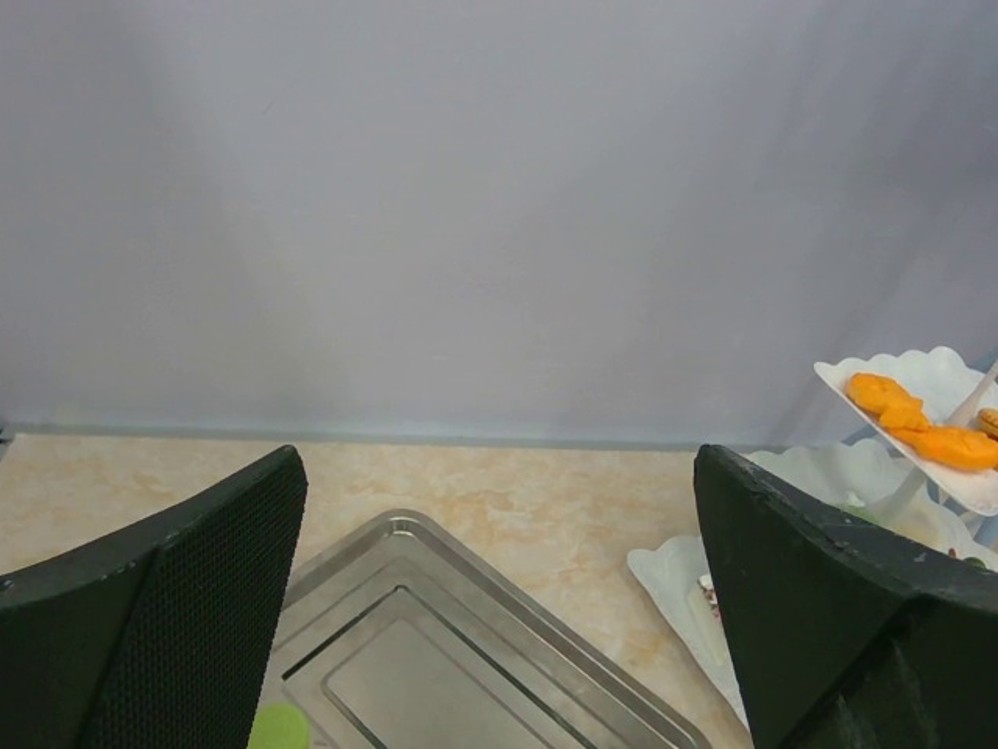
> How far ahead, along the approach direction, is the grey steel tray at pixel (421, 662) from the gripper fingers? Roughly is fine. Spell it out.
eighty-six millimetres
> For alignment with the grey steel tray at pixel (421, 662), is a rightward move of the end effector required?
no
